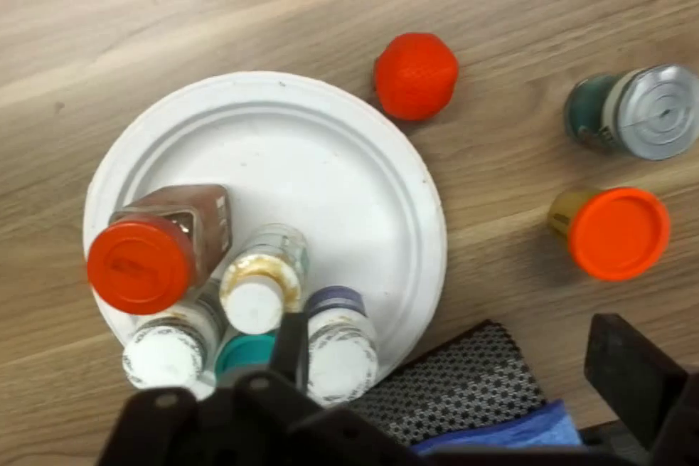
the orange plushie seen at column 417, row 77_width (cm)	4
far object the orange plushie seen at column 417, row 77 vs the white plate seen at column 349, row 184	white plate
